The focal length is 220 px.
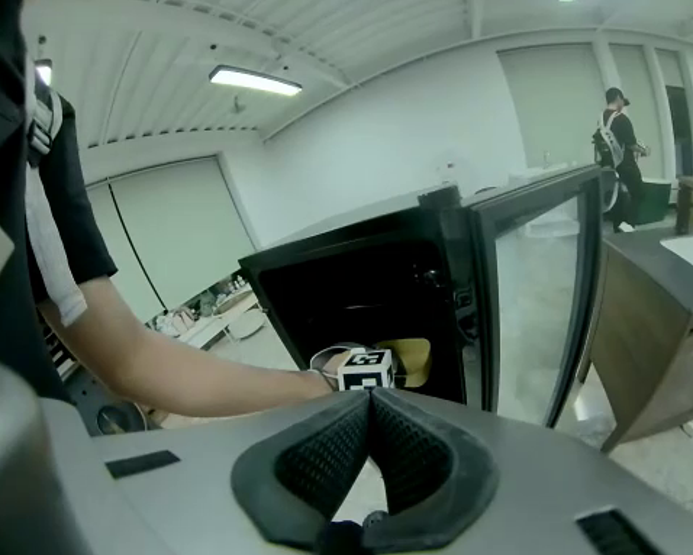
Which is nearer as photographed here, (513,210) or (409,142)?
(513,210)

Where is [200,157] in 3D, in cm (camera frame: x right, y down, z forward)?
(-237.9, -190.8, 301.0)

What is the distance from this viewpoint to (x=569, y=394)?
403 mm

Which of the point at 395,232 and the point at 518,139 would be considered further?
the point at 518,139

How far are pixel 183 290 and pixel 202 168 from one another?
1910mm

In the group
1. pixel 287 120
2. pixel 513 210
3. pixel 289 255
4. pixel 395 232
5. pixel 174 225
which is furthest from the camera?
pixel 287 120

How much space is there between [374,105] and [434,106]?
35.22 inches

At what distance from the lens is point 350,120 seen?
3082mm

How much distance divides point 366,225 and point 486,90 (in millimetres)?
3578

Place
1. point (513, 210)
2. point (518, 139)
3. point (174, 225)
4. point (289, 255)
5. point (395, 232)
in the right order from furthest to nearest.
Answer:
point (174, 225)
point (518, 139)
point (289, 255)
point (395, 232)
point (513, 210)

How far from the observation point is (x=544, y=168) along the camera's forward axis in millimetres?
2131

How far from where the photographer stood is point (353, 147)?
10.628 ft

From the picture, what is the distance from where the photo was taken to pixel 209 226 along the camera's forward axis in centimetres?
318.8

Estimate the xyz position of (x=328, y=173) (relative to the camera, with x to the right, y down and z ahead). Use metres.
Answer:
(-0.339, -1.793, 3.598)

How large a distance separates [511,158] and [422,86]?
5.331 feet

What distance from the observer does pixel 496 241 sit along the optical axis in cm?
16.6

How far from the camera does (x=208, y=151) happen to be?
9.911 feet

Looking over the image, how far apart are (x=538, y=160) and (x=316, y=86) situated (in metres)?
3.43

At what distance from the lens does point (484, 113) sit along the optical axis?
87.26 inches

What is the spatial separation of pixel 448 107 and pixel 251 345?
404.6 centimetres

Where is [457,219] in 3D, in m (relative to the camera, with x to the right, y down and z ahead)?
(0.089, -0.048, 0.161)

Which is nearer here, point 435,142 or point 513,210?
point 513,210

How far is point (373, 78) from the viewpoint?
2.65 meters
